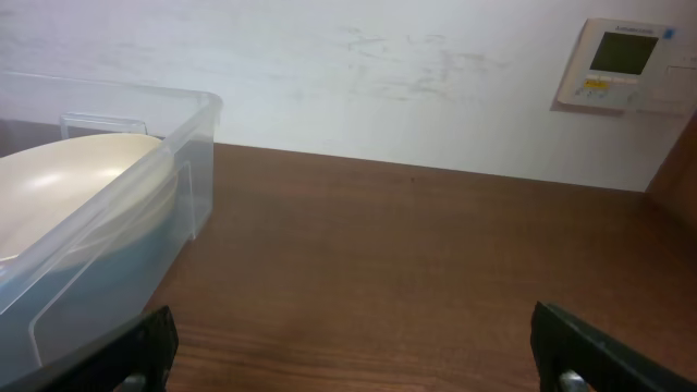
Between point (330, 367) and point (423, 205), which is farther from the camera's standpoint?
point (423, 205)

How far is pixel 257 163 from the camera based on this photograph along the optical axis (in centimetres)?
56.5

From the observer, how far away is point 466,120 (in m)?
0.59

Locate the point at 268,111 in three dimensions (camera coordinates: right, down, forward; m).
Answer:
(-0.130, -0.141, 0.596)

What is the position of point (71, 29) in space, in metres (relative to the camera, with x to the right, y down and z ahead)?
(-0.425, -0.257, 0.543)

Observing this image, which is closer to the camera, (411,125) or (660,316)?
(660,316)

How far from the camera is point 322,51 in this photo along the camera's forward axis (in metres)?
0.55

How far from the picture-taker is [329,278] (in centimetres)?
35.7

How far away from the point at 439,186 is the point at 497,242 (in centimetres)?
14.7

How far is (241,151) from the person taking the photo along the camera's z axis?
1.969 ft

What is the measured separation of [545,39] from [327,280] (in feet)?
1.58

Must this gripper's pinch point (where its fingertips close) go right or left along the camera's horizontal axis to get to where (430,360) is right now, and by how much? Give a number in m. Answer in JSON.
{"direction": "right", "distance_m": 0.069}

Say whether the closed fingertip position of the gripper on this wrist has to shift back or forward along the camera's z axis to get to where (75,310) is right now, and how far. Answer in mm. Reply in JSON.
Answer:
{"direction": "forward", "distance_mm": 107}

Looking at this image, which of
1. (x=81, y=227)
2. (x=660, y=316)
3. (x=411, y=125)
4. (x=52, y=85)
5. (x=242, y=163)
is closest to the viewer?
(x=81, y=227)

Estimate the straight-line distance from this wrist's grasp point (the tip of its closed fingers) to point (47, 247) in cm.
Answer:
14.8

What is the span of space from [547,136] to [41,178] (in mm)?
707

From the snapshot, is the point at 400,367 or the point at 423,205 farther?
the point at 423,205

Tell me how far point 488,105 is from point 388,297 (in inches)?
15.49

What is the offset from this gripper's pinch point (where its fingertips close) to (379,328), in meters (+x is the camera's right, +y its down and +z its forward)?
(0.030, 0.082, 0.214)

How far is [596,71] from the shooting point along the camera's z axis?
21.15 inches

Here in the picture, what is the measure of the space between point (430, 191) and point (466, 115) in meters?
0.15

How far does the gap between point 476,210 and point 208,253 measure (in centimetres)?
36.4

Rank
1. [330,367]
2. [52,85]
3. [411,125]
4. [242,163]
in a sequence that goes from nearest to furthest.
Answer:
[330,367]
[52,85]
[242,163]
[411,125]

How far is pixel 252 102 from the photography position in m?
0.59

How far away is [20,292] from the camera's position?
143 millimetres

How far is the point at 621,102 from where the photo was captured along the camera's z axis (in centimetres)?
56.0

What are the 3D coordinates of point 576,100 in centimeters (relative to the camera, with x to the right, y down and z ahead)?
(37.0, -15.2, 56.1)
